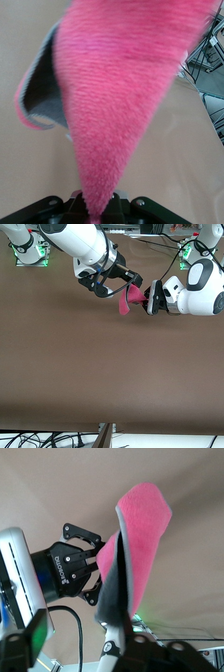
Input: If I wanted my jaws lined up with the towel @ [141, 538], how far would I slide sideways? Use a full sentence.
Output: The off-center distance of the towel @ [141, 538] from the gripper centerline is 0.050 metres right.
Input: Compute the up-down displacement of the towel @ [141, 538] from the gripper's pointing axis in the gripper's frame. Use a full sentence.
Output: To line the gripper up with the towel @ [141, 538] in its own frame, it must move 0.062 metres up.
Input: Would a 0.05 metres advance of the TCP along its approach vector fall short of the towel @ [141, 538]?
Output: no
